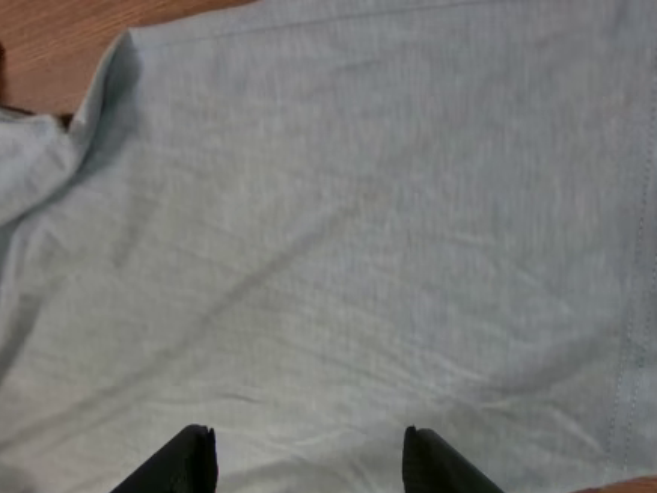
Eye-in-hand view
fingertips to the whole T-shirt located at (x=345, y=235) under 8.6 centimetres? Return a boolean. -> False
